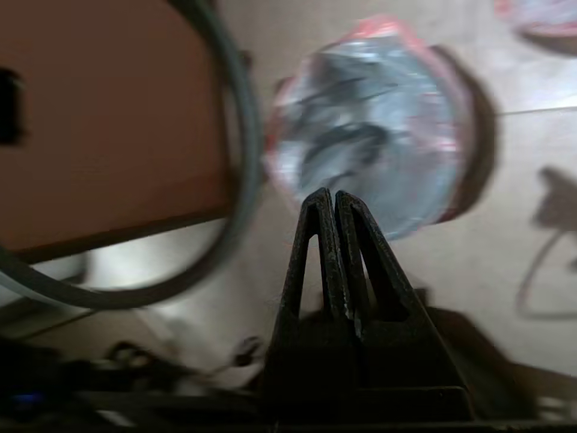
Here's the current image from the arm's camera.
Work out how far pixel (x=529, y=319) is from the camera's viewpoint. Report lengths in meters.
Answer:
Estimated at 0.645 meters.
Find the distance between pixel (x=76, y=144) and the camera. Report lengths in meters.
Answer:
That's 0.779 meters.
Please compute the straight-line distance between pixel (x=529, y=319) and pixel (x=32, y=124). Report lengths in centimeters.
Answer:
Somewhere around 94.5 centimeters.
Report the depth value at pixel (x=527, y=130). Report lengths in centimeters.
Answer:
Approximately 60.3 centimeters.
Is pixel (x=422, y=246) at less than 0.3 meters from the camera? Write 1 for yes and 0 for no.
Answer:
0
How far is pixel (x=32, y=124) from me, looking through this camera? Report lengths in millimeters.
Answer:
Maybe 716 millimeters.
